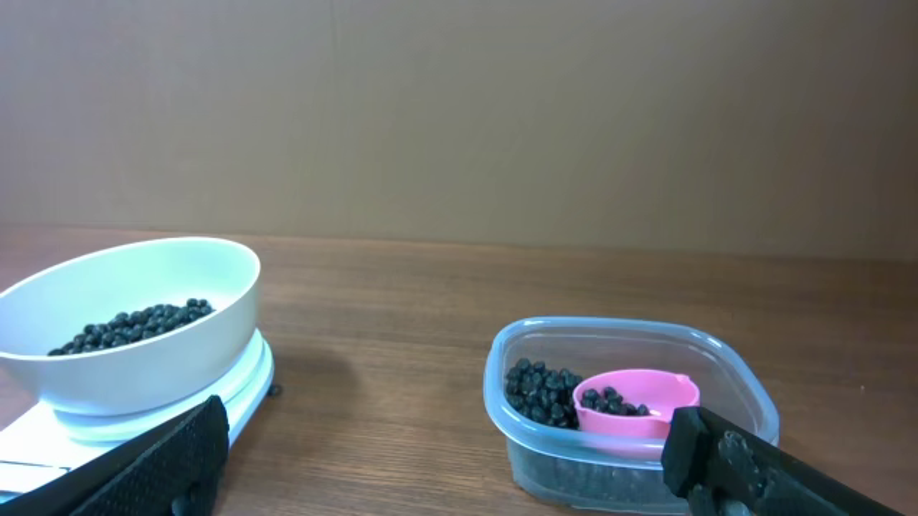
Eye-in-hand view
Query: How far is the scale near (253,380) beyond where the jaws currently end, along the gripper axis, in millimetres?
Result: 207 millimetres
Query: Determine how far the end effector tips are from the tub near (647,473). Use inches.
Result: 7.6 inches
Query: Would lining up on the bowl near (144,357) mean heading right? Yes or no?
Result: No
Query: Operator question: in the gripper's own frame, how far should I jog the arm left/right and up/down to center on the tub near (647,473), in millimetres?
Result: Right by 99 millimetres / down by 130 millimetres
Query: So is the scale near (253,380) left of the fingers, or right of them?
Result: Left
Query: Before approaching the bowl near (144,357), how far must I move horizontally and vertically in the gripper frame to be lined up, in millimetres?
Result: Left by 179 millimetres / down by 92 millimetres
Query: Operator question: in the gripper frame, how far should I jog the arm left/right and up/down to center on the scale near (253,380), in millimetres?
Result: Left by 153 millimetres / down by 159 millimetres
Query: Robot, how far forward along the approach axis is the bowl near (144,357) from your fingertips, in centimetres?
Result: 14.4 centimetres
